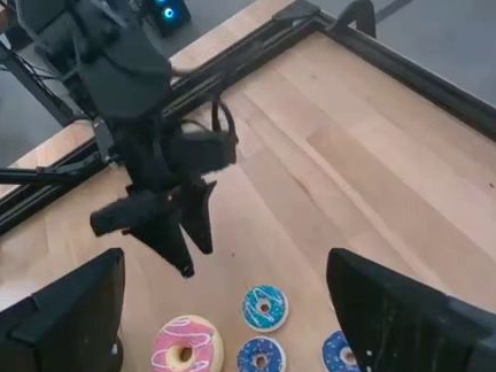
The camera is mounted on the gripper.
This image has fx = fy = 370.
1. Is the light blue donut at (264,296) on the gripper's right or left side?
right
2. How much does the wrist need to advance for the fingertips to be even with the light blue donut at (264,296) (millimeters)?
247
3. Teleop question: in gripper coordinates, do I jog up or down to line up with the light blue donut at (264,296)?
down
